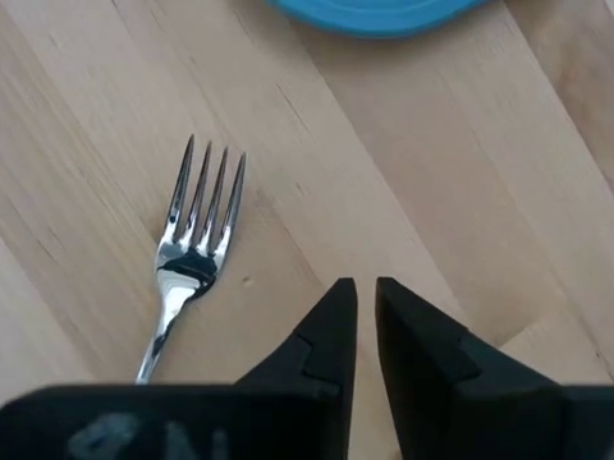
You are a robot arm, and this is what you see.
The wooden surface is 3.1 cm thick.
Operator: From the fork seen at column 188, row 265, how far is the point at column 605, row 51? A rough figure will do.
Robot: about 21 cm
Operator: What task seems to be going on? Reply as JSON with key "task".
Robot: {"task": "unclear; possibly moving a fork near a blue dish on a table"}
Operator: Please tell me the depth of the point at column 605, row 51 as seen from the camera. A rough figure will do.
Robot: about 18 cm
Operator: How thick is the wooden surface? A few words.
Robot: 3.1 cm thick
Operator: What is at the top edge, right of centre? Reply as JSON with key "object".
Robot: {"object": "blue round-edged dish, partly in view"}
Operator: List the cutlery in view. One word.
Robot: Fork
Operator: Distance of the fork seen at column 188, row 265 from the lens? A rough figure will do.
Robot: about 16 cm
